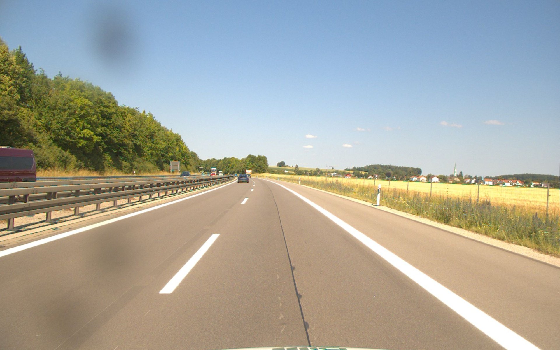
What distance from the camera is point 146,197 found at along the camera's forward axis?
86.5ft

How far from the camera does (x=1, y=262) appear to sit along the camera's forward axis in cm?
802

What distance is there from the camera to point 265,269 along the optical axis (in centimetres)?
748

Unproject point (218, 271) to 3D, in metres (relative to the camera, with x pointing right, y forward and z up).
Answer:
(-1.04, 7.41, -1.50)

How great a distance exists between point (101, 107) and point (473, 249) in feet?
242

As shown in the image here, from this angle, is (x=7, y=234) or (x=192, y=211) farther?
(x=192, y=211)

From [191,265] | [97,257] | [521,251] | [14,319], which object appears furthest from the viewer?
[521,251]

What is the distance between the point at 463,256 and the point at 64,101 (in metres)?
58.6

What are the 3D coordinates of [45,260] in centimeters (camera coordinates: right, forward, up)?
(-415, 818, -146)

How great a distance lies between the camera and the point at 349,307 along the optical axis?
5480 millimetres

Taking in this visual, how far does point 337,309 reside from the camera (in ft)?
17.7

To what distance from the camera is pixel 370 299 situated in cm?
591

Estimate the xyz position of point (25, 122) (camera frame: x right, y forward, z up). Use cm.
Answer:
(-2927, 5313, 539)

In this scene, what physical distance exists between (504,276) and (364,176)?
124 feet

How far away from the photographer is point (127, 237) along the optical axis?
1104cm

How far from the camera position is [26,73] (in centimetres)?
5892

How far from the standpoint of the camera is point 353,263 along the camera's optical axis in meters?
8.13

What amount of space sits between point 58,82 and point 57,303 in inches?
2597

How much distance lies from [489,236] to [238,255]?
23.6 feet

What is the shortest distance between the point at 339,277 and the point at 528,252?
5105 mm

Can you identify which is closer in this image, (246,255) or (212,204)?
(246,255)

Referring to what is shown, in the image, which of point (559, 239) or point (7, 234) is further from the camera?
point (559, 239)

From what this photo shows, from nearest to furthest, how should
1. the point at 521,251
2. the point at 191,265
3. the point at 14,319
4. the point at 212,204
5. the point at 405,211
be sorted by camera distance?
the point at 14,319 → the point at 191,265 → the point at 521,251 → the point at 405,211 → the point at 212,204
